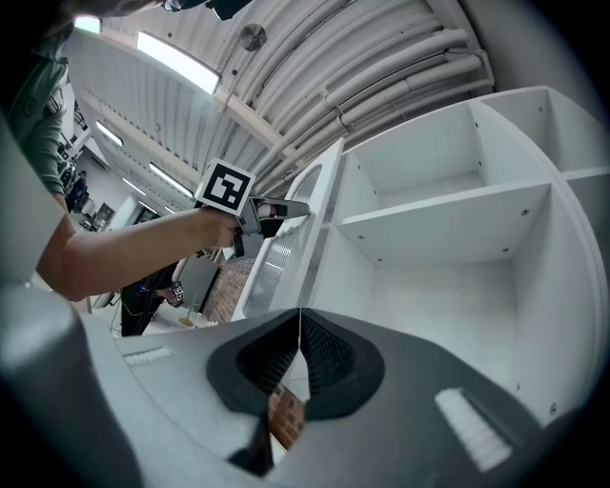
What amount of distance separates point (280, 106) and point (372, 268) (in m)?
1.68

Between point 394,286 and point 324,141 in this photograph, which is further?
point 324,141

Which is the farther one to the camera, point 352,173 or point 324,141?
point 324,141

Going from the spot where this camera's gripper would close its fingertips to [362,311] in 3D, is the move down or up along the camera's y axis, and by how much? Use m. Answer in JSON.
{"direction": "down", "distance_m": 0.146}

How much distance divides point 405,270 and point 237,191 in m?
0.45

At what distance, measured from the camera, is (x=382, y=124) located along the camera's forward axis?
751 millimetres

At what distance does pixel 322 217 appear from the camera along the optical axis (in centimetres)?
29.1

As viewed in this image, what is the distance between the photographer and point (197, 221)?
182mm

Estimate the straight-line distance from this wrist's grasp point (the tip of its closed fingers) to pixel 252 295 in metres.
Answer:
0.35

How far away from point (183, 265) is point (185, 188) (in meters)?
1.71

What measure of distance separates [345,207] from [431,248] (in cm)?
22.0

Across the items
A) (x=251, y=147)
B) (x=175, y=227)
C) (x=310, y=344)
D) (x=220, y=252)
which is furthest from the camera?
(x=220, y=252)

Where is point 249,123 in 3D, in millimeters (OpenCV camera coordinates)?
(-530, -1159, 1169)

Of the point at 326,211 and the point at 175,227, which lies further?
the point at 326,211

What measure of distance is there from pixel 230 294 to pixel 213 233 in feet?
4.94

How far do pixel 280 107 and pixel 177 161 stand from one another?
249.1cm

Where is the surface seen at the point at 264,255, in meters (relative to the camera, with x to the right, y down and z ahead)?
(-0.123, 0.054, 0.458)

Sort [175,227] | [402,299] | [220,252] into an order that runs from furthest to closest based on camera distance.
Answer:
[220,252], [402,299], [175,227]

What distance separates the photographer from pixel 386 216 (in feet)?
0.76

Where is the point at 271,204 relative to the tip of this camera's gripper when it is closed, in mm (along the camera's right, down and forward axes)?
(-46, -112, 130)

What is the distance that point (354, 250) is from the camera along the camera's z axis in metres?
0.35

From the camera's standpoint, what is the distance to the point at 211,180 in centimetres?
17.0

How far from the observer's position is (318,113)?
820 millimetres

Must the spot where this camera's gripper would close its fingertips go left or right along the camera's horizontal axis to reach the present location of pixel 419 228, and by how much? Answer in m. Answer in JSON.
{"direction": "right", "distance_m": 0.222}

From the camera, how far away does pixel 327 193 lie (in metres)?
0.32

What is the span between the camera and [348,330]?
0.07 metres

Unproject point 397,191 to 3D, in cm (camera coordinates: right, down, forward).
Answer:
(38.1, -19.2, 49.9)
